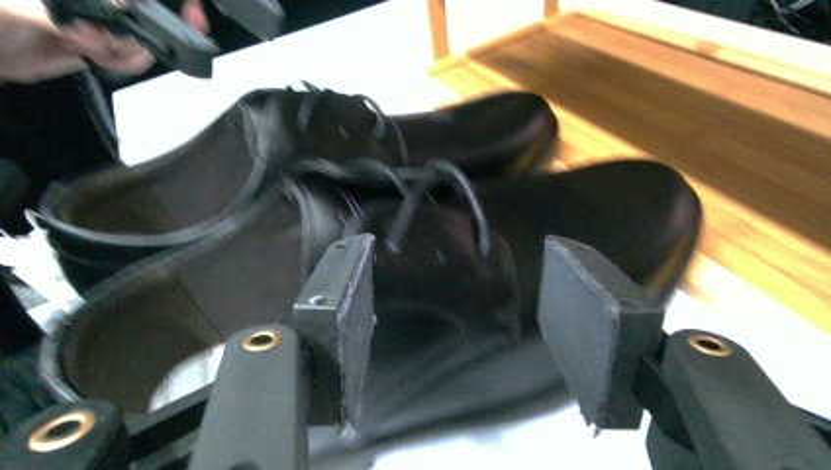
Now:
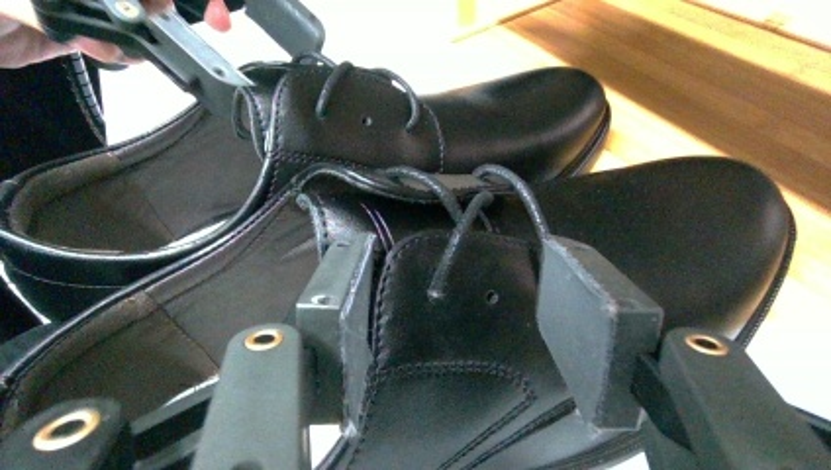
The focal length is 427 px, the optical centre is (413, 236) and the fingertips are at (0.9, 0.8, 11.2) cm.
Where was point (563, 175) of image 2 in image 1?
[512, 176]
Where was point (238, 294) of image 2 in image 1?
[237, 267]
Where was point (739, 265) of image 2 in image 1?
[653, 245]
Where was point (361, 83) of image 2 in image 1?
[337, 102]
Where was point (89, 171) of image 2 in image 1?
[117, 175]
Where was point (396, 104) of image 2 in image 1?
[366, 118]
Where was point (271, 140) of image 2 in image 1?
[264, 142]
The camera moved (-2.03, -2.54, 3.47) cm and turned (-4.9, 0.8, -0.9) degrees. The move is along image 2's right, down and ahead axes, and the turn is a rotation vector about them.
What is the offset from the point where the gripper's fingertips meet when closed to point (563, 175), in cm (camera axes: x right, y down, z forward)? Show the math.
Same point in image 1: (512, 176)
Lens distortion: small
Corrected for the turn = (512, 176) rotated by (4.9, -0.8, 0.9) degrees = (508, 140)
Disparity in x = 508 - 563 = -55 px
Pixels from centre = 508 - 413 = 95 px
Depth = (focal length · move right - pixels from centre · move ahead) / disparity = (427 · (-2.03) - 95 · 3.47) / (-55) = (-866.81 - 329.65) / (-55) = -1196.46 / (-55) = 21.8 cm
Right of the camera = (x - centre x) · depth / focal length = (563 - 413) · 21.8 / 427 = 7.7 cm
Down from the camera = (y - centre y) · depth / focal length = (175 - 236) · 21.8 / 427 = -3.1 cm
Offset = (right, down, depth) - fingertips = (7.7, -3.1, 21.8) - (0.9, 0.8, 11.2) = (6.8, -3.9, 10.6) cm
Is that point where the fingertips would close? no
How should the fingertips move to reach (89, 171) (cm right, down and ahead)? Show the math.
Same point in image 1: (117, 175)
Lens distortion: small
Corrected for the turn = (117, 175) rotated by (4.9, -0.8, 0.9) degrees = (104, 132)
Disparity in y = 132 - 171 = -39 px
Pixels from centre = 132 - 236 = -104 px
Depth = (focal length · move down - pixels from centre · move ahead) / disparity = (427 · (-2.54) - (-104) · 3.47) / (-39) = (-1084.58 - (-360.88)) / (-39) = -723.7 / (-39) = 18.6 cm
Right of the camera ≈ -14.4 cm
Down from the camera ≈ -2.8 cm
Offset = (right, down, depth) - fingertips = (-14.4, -2.8, 18.6) - (0.9, 0.8, 11.2) = (-15.3, -3.6, 7.4) cm
Is that point where the fingertips would close? no
